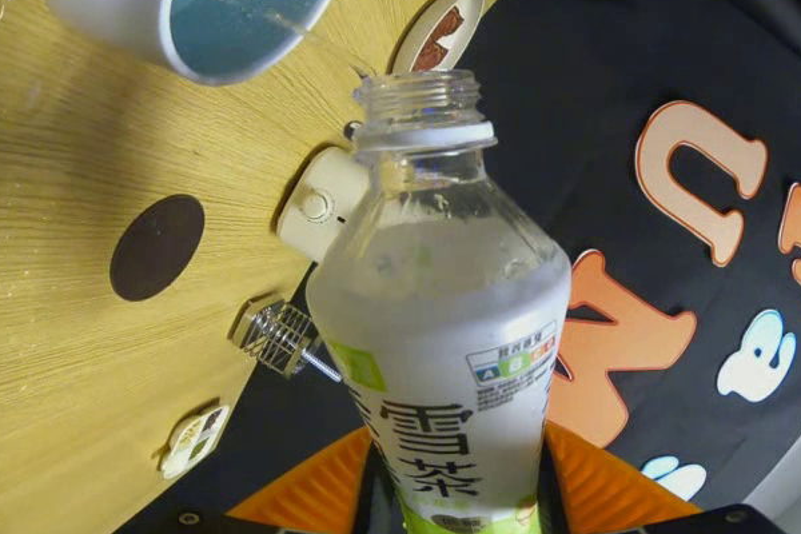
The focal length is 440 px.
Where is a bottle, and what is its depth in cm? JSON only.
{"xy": [439, 277], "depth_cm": 8.2}
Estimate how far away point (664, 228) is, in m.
0.756
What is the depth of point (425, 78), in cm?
8.3
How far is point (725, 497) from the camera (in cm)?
79.0
